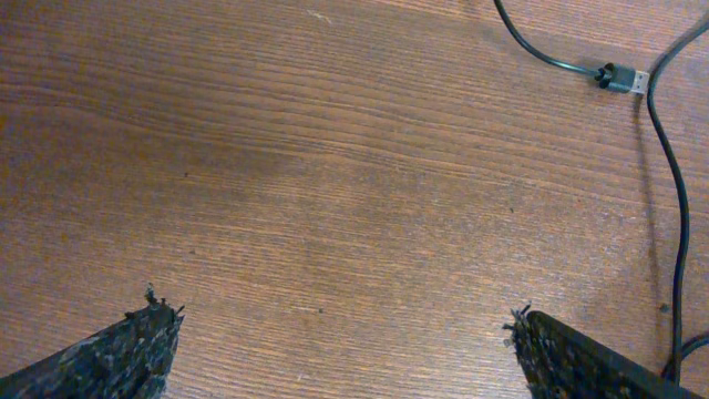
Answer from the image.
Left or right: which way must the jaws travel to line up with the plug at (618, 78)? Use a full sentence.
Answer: To line up with the plug at (618, 78), the gripper must shift right.
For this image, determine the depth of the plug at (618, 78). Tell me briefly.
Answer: Measured from the camera, the plug at (618, 78) is 21.7cm away.
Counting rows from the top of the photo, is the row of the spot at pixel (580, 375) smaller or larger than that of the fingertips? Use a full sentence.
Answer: The row number is larger for the spot at pixel (580, 375).
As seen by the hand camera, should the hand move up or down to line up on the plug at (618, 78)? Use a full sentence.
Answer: To line up on the plug at (618, 78), the camera view shows the gripper should go up.
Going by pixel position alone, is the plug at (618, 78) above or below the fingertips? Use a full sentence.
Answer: In the frame, the plug at (618, 78) is above the fingertips.
